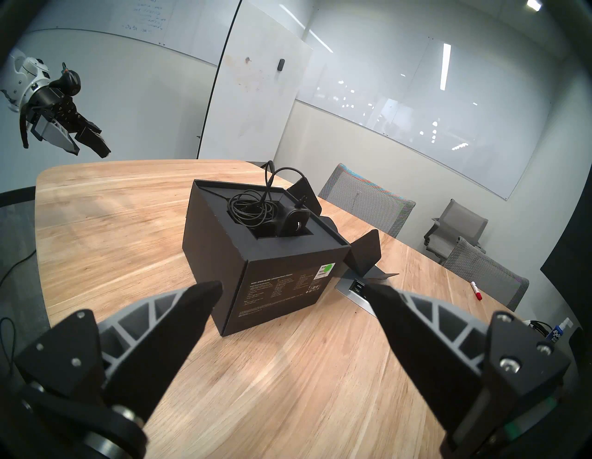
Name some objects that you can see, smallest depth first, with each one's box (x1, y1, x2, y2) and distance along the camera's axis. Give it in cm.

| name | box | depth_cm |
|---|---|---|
| black cardboard box | [182, 180, 350, 336] | 31.2 |
| coiled black cable | [228, 160, 304, 228] | 38.4 |
| gray mesh chair | [443, 237, 529, 311] | 94.6 |
| gray mesh chair | [319, 164, 416, 237] | 108.0 |
| whiteboard | [198, 1, 312, 161] | 211.1 |
| gray mesh chair | [424, 199, 488, 263] | 217.2 |
| whiteboard | [297, 0, 557, 199] | 224.6 |

